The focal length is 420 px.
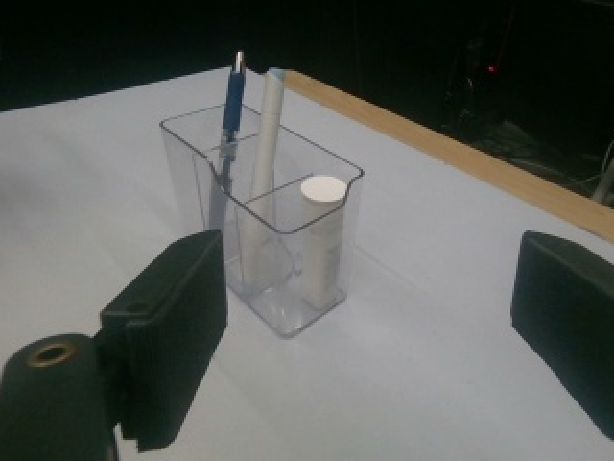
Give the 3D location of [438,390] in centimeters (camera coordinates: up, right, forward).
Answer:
(-9.4, 7.7, 24.0)

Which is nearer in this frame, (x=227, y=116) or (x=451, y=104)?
(x=227, y=116)

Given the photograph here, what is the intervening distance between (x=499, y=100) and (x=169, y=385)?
2297 mm

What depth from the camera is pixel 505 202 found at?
0.397m

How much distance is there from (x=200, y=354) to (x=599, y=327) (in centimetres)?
7.0

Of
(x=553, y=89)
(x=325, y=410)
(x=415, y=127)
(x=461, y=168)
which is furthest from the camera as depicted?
(x=553, y=89)

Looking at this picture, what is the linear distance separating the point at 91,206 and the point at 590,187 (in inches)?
76.19

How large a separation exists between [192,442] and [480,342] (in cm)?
18.3

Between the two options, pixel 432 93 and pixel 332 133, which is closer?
pixel 332 133

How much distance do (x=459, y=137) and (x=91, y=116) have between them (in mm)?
1780

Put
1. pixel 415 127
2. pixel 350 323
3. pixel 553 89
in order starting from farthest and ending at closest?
pixel 553 89, pixel 415 127, pixel 350 323

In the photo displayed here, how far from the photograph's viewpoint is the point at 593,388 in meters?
0.068

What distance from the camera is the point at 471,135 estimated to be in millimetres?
2026

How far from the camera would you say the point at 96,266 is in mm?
312

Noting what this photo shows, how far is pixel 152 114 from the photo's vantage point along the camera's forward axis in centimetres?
52.4

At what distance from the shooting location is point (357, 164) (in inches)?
17.57

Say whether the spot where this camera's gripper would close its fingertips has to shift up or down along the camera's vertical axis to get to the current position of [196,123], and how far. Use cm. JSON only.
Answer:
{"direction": "up", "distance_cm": 7.9}

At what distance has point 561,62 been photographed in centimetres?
173.0

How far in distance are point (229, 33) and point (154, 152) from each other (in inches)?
31.06

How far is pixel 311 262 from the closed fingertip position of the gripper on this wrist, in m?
0.128

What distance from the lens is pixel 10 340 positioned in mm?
258

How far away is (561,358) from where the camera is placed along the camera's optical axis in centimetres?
7.5

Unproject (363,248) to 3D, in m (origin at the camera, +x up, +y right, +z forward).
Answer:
(-0.015, 0.046, 0.338)

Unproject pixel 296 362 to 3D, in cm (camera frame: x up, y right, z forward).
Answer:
(-8.0, -0.6, 25.3)

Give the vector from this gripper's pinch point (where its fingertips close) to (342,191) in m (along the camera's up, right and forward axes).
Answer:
(0.029, 0.007, 0.129)

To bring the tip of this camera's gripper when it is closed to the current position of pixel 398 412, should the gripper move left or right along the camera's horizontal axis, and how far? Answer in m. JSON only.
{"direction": "right", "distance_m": 0.037}

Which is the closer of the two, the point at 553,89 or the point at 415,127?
the point at 415,127
